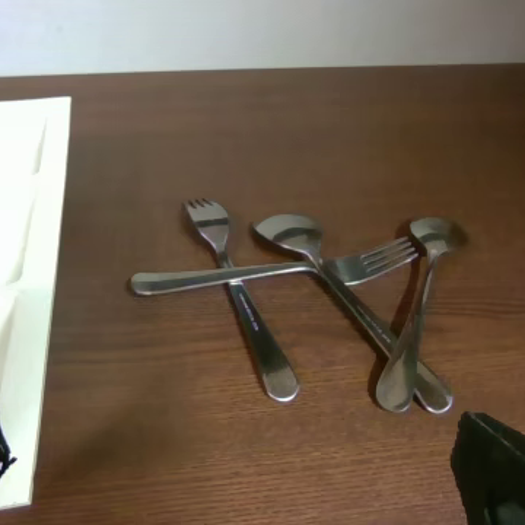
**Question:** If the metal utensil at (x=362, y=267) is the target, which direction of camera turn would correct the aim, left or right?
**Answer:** Right

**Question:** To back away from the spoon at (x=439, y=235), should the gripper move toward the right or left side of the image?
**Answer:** Left

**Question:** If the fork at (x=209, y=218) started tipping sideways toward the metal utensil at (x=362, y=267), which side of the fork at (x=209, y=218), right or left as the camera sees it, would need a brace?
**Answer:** Right

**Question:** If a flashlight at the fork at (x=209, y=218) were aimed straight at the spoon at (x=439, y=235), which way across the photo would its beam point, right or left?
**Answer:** Right

